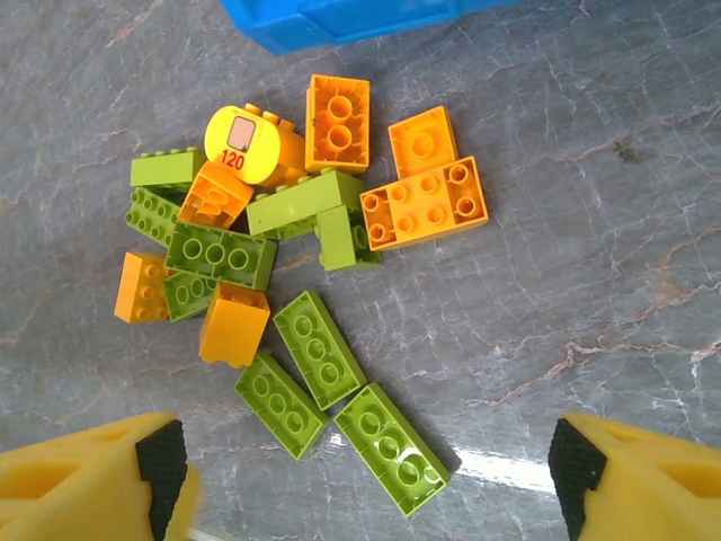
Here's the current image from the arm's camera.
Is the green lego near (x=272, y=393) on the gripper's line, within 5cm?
no

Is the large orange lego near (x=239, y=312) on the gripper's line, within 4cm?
no

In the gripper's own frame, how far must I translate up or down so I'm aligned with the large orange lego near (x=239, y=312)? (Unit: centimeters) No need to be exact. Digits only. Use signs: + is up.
-6

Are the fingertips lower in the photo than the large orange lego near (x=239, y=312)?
yes

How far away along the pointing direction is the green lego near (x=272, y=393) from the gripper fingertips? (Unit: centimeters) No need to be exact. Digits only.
15

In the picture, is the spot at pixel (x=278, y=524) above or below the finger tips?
below

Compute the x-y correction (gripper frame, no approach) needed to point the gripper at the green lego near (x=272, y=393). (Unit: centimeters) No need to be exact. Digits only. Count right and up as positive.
-6, -12

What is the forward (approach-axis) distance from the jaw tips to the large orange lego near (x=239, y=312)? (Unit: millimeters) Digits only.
151

